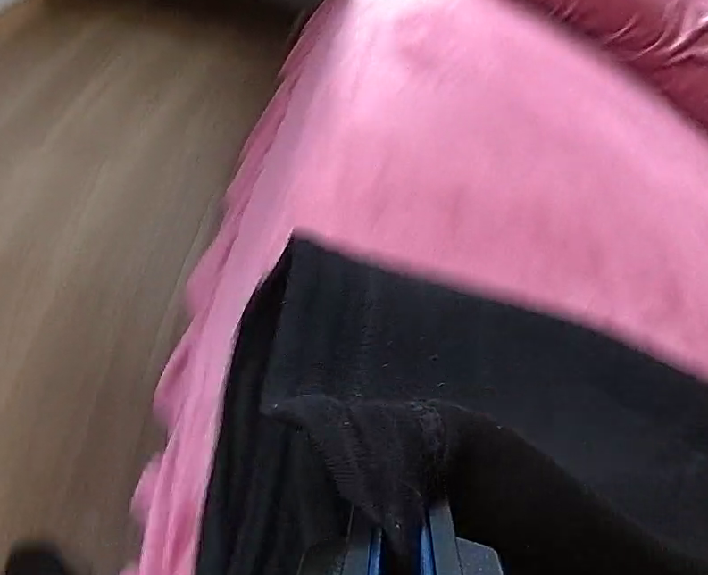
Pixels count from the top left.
<question>distance from camera to the wood floor at (54, 227) in centimetres? Number only.</question>
<answer>81.9</answer>
<question>how far away is the pink bed at (501, 129) from the camera in this shot
(in centimetres) Number only.</question>
<answer>50.0</answer>
<question>Is it the spot at (88, 213) or the spot at (113, 384) that's farther from the camera?</question>
<answer>spot at (88, 213)</answer>
<question>quick check: the spot at (57, 197) or the spot at (57, 397) closer to cam?</question>
<answer>spot at (57, 397)</answer>
